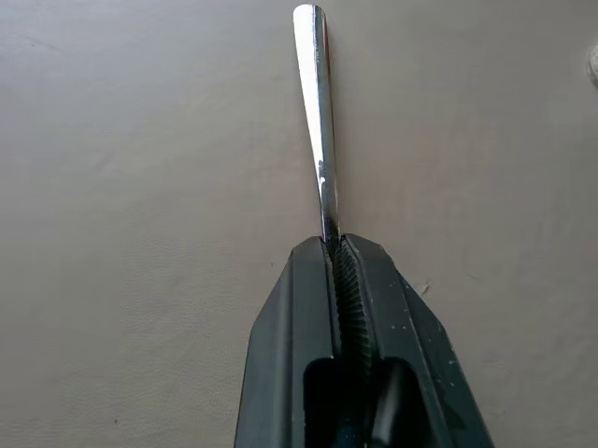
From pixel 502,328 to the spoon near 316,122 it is 8.0 cm.
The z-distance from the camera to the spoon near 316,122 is 11.9 cm.
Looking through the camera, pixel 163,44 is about 13.6 cm away.
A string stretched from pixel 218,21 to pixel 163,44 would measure 2.3 cm.
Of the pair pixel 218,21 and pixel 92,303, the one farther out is pixel 218,21.
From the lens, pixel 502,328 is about 9.5 cm away.
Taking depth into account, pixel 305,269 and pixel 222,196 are 4.4 cm apart.
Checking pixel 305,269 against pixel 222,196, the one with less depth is pixel 305,269.
